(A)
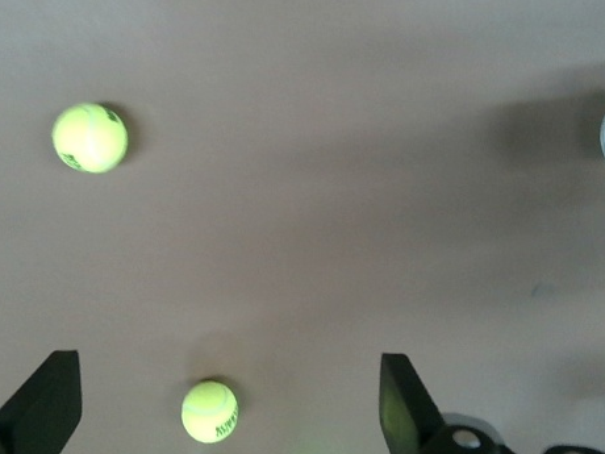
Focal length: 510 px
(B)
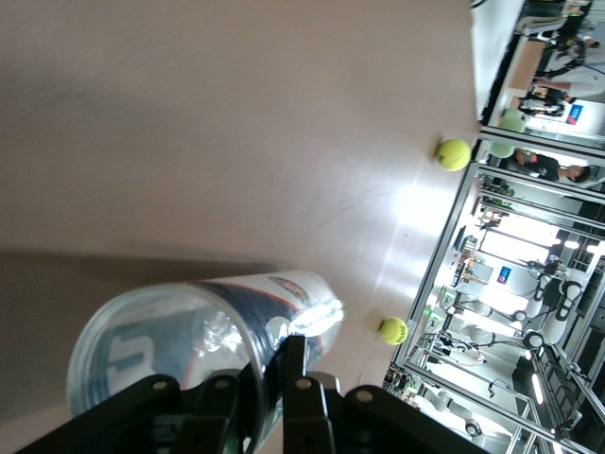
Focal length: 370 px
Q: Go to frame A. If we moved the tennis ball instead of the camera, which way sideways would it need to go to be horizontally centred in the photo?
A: right
